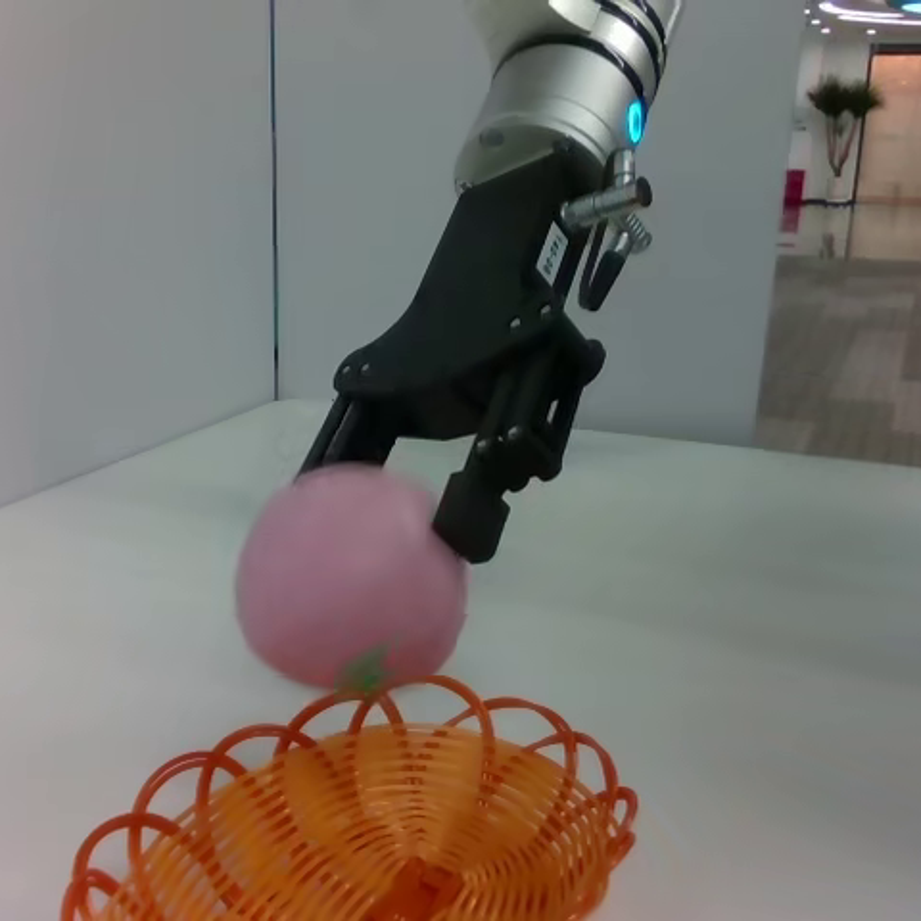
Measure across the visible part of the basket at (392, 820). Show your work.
Actual size ≈ 13.6 cm
Edge pixels: (137, 799), (636, 799)
Apparent size = 636 − 137 = 499 px
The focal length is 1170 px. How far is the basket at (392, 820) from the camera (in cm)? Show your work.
Depth = focal length × actual size / apparent size = 1170 × 13.6 / 499 = 31.9 cm
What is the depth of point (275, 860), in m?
0.327
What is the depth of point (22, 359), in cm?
67.0
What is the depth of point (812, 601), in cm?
56.2
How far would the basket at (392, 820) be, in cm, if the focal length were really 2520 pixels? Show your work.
Depth = focal length × actual size / apparent size = 2520 × 13.6 / 499 = 68.7 cm
